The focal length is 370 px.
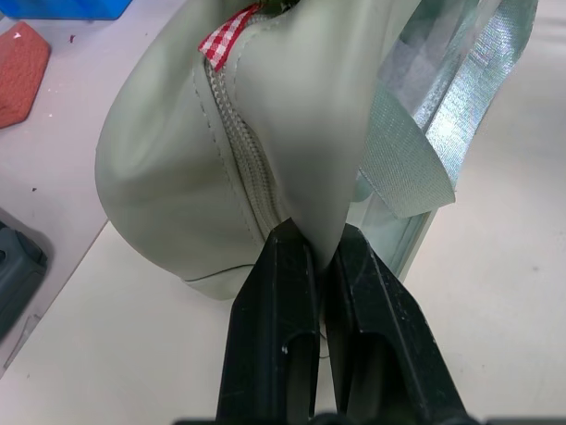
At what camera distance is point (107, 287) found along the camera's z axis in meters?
0.25

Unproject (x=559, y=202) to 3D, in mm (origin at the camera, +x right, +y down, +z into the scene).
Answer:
(150, -6, 195)

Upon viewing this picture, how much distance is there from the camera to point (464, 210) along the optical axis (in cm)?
20.7

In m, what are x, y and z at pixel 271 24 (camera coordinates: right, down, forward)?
(-0.002, -0.039, 0.075)

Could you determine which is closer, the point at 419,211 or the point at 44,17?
the point at 419,211

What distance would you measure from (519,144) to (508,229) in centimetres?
5.6

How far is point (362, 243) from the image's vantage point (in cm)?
7.6

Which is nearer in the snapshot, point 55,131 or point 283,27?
point 283,27

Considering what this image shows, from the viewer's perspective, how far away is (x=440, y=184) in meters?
0.13

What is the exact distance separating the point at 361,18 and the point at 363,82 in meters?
0.01

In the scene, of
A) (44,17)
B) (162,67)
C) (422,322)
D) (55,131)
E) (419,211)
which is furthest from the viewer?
(44,17)

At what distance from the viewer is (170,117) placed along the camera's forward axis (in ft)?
0.30

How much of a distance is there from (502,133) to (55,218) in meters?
0.34

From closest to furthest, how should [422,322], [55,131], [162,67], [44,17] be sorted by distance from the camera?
[422,322]
[162,67]
[55,131]
[44,17]

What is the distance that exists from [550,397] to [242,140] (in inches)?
7.08

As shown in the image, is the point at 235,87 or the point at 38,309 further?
the point at 38,309

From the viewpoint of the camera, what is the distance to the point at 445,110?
0.14 m

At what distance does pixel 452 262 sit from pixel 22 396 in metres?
0.28

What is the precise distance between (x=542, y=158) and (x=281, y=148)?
204 millimetres

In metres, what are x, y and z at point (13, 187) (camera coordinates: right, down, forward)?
(-0.248, -0.023, 0.328)

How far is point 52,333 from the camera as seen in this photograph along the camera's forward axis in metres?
0.25

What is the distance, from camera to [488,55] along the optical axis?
5.93 inches

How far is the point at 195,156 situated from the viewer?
8.8cm
